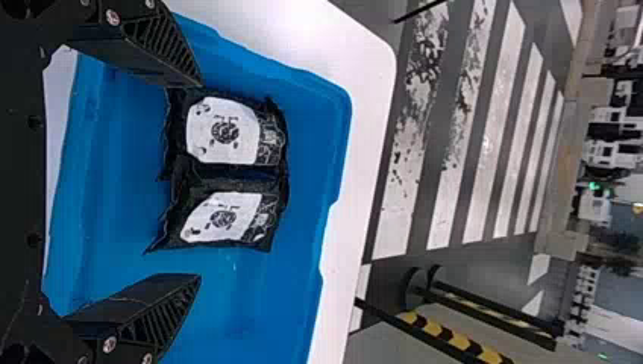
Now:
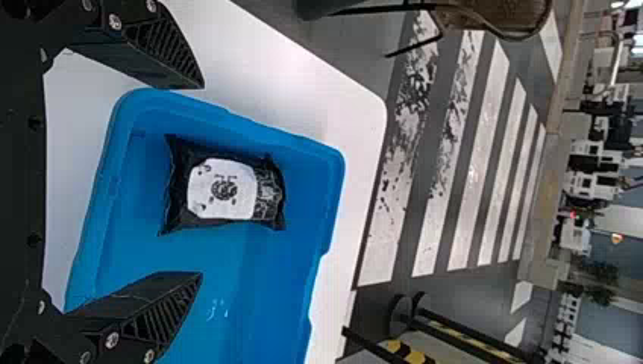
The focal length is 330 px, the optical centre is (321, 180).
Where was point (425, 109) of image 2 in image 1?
[436, 78]
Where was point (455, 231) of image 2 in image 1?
[470, 203]
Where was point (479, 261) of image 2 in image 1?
[495, 234]
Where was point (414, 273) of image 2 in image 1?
[429, 246]
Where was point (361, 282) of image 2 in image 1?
[376, 256]
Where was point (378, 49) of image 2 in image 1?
[385, 13]
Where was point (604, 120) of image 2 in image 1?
[626, 85]
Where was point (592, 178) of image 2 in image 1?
[613, 146]
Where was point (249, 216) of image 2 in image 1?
[252, 160]
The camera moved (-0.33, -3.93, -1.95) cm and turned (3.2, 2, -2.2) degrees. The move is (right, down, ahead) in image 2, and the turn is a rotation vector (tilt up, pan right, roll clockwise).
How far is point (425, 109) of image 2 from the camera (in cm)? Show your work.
Same point in image 1: (436, 78)
Lens distortion: small
With the camera's turn undone = (436, 78) rotated by (-3.2, -2, 2.2) degrees = (425, 103)
Disparity in y = 103 − 109 = -6 px, too small to triangulate
Depth by eye ≈ 225.2 cm
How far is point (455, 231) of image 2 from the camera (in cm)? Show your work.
Same point in image 1: (470, 203)
Lens distortion: small
With the camera's turn undone = (470, 203) rotated by (-3.2, -2, 2.2) degrees = (456, 227)
Disparity in y = 227 − 231 = -4 px, too small to triangulate
Depth by eye ≈ 307.8 cm
